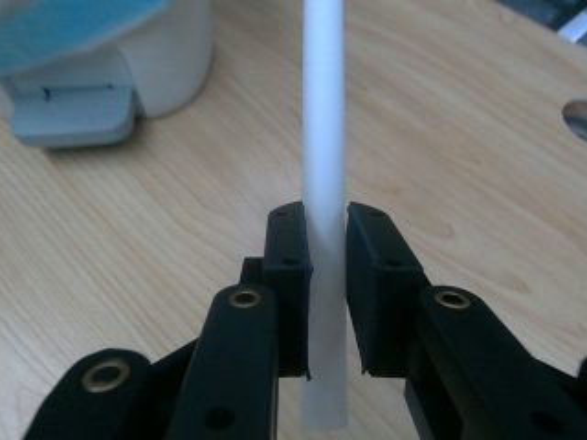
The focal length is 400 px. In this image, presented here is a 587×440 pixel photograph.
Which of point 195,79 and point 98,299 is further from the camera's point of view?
point 195,79

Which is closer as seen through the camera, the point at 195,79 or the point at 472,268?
the point at 472,268

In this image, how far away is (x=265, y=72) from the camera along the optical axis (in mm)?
306

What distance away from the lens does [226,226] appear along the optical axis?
9.19 inches

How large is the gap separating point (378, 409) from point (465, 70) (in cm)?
27.0

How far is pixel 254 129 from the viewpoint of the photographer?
275 millimetres

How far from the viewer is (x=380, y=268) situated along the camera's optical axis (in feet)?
0.25

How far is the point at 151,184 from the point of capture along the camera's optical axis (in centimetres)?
24.5

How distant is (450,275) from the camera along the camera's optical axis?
228 mm

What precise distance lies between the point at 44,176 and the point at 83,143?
0.122 feet

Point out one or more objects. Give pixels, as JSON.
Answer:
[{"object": "tube", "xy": [323, 138]}]

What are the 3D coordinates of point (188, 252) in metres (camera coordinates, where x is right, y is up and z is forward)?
(-0.059, -0.018, 0.223)

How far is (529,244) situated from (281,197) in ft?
0.50

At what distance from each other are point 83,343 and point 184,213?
0.09 m

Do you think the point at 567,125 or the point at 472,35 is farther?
the point at 472,35

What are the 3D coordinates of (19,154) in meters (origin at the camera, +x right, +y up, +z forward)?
(-0.175, 0.042, 0.250)

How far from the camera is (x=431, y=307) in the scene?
70 mm

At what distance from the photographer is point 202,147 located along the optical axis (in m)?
0.26
